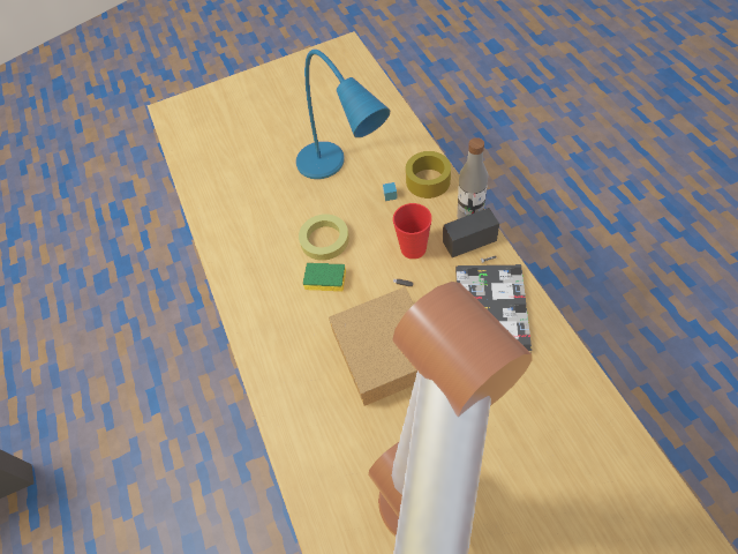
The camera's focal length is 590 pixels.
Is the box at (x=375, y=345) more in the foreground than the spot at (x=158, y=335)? yes
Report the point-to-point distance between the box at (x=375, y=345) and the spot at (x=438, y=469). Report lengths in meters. 0.57
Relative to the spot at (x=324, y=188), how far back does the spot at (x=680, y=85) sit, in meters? 0.93
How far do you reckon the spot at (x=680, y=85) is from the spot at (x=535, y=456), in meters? 1.95
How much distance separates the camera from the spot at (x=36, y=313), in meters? 2.06
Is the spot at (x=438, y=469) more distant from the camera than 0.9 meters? no
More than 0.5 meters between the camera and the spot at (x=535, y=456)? yes
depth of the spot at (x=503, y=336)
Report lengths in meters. 0.57
